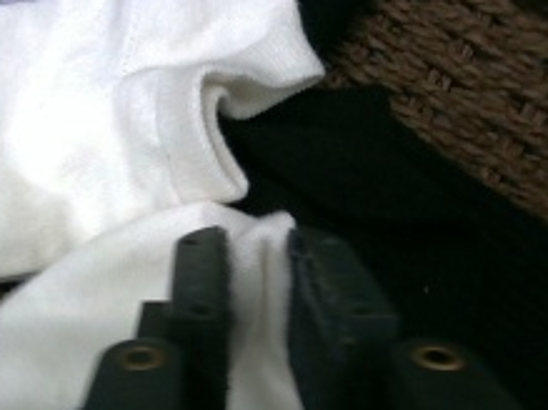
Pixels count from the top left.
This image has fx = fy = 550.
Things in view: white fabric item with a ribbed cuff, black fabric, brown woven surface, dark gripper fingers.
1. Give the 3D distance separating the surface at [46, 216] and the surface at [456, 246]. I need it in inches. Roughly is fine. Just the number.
4
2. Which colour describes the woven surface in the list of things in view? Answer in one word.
Brown
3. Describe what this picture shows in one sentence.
A dark two-fingered gripper is pinching white fabric, with more white fabric that has a ribbed edge and some black fabric lying near a woven surface.
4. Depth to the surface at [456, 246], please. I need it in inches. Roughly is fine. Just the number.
5
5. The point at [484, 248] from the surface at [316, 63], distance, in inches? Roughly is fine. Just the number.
2
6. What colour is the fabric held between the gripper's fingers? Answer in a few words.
It is white.
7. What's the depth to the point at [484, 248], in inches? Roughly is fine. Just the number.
5
